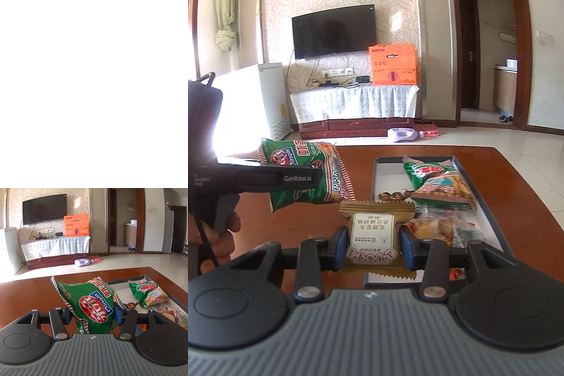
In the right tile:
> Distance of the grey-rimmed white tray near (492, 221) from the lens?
25.9 cm
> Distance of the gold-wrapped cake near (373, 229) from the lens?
11.9 cm
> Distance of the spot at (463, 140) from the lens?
188.1 cm
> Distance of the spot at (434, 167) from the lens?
34.3 cm
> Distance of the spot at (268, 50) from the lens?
194.8 cm
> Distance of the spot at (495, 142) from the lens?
184.5 cm
